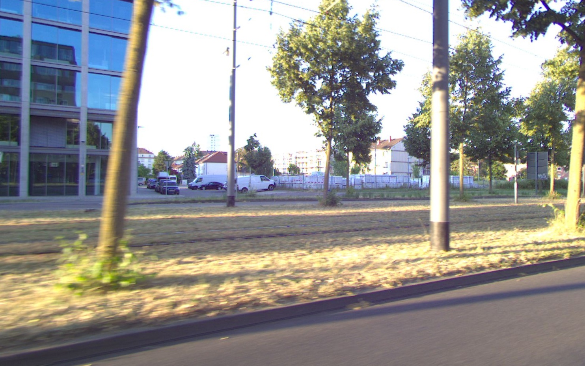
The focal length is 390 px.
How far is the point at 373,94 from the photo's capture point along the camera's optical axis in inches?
740

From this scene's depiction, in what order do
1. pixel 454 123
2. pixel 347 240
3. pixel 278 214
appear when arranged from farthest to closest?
pixel 454 123
pixel 278 214
pixel 347 240

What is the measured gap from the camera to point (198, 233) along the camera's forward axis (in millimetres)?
8936

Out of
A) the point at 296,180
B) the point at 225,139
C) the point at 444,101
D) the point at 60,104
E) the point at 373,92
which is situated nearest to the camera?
the point at 444,101

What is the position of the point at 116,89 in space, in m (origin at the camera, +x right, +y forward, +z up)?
(-1.99, 4.50, 1.02)

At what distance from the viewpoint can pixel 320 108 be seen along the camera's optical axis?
19480 mm

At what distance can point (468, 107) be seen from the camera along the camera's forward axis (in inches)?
939

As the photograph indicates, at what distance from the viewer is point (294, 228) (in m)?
10.1

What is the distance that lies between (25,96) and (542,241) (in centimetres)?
3759

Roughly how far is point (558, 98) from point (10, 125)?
207 ft

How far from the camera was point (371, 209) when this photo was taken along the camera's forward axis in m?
16.5

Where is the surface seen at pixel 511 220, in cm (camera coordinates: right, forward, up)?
(708, 1226, -118)

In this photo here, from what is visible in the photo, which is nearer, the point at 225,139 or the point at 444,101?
the point at 444,101

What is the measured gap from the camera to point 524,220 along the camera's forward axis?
40.4 ft

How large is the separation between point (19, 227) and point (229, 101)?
884 cm

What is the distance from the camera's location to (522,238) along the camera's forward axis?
8383 millimetres

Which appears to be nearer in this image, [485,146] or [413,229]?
[413,229]

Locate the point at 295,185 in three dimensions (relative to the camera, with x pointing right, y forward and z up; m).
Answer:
(0.49, 47.35, -0.27)

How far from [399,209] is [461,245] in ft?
28.9

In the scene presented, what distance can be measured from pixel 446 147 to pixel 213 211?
10000mm

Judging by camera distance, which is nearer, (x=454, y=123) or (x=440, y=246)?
(x=440, y=246)

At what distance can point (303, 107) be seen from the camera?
19076 mm

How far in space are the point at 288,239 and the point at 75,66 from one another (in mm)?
33881
